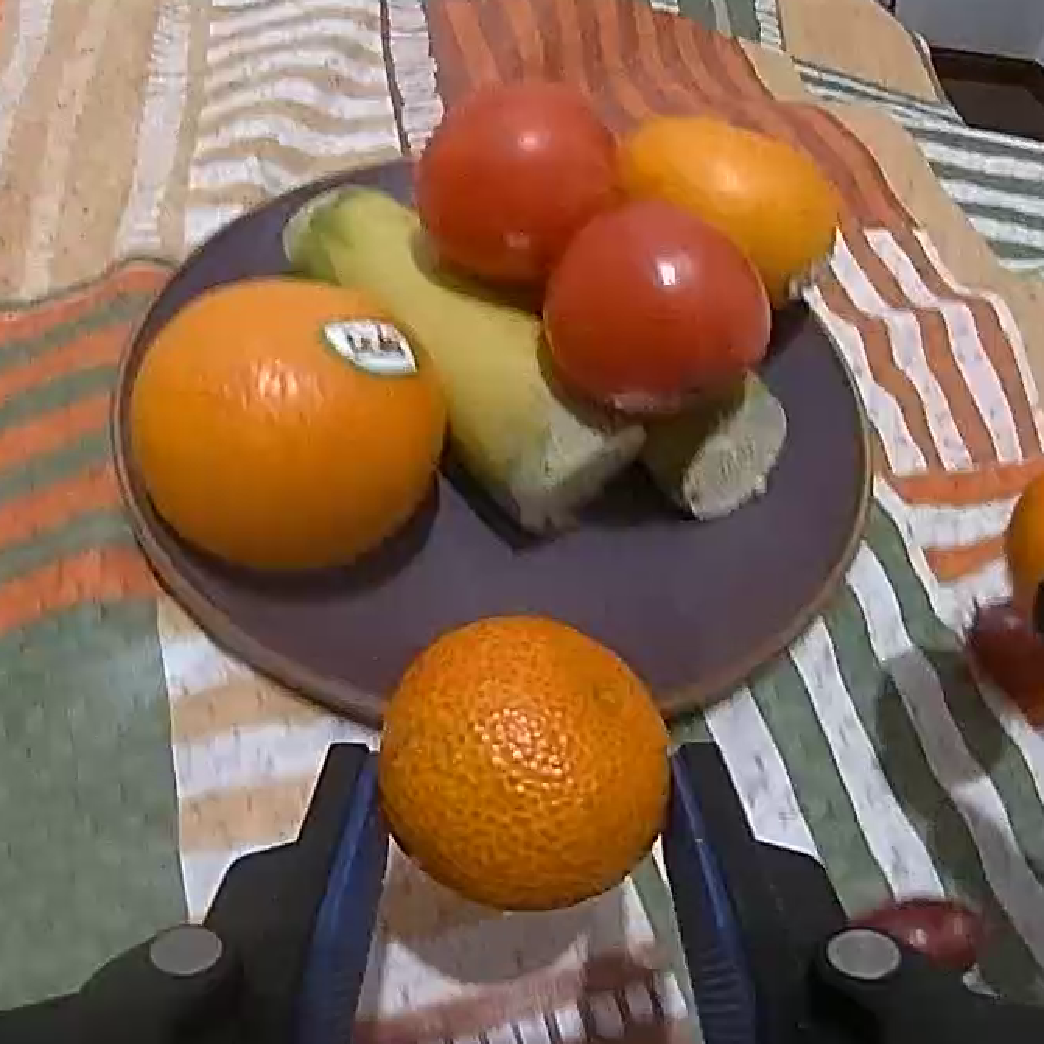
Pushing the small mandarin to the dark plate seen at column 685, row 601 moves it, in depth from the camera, farther
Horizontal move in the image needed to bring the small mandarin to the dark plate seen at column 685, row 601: right.
